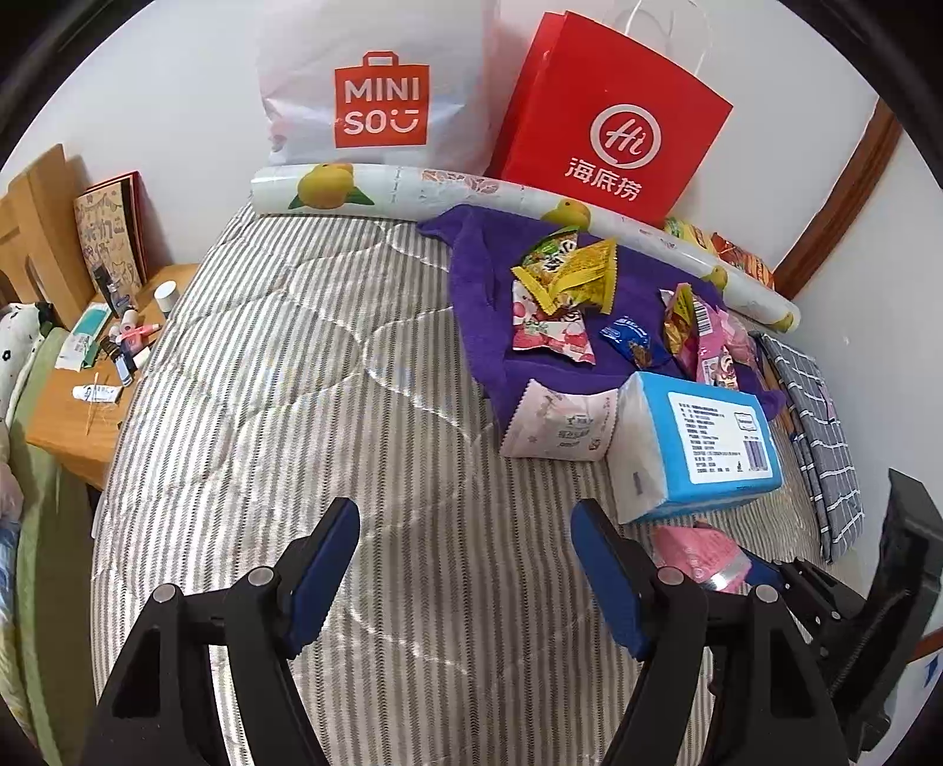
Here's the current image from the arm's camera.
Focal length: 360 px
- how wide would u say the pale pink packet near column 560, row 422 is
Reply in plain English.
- 0.044 metres wide.
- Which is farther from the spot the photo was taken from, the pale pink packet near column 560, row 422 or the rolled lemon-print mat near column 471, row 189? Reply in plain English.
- Probably the rolled lemon-print mat.
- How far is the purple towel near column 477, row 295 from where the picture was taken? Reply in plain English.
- About 0.246 metres from the camera.
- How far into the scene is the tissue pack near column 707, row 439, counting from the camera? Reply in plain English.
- It's about 0.202 metres away.
